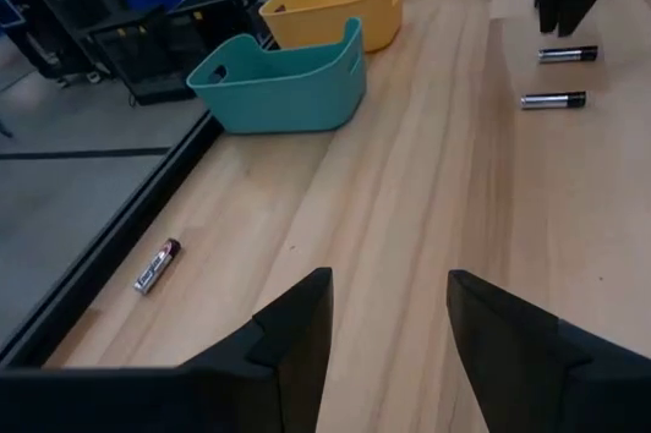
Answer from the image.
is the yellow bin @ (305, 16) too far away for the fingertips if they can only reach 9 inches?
Yes.
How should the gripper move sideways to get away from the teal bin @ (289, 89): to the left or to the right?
Right.
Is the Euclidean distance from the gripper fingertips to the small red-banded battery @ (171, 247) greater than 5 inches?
Yes.
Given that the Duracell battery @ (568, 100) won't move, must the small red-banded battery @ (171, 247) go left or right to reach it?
Right.
